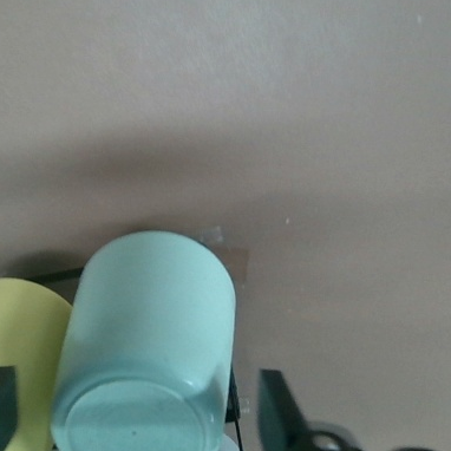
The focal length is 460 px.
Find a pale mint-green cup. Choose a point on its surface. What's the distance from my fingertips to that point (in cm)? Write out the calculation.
Where the fingertips would meet: pixel (141, 384), depth ≈ 16.4 cm
Pale mint-green cup: pixel (146, 354), depth ≈ 15.3 cm
Forward = object depth - fingertip depth = 15.3 - 16.4 = -1.1 cm
Right of the fingertips ≈ 0.2 cm
Down from the fingertips ≈ -1.4 cm
Straight-line distance = sqrt(forward^2 + right^2 + down^2) = sqrt((-1.1)^2 + 0.2^2 + (-1.4)^2) = 1.8 cm
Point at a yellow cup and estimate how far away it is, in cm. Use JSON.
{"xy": [1, 321], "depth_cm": 18.6}
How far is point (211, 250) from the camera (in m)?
0.298
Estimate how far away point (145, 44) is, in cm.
26.5
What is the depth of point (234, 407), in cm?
31.9
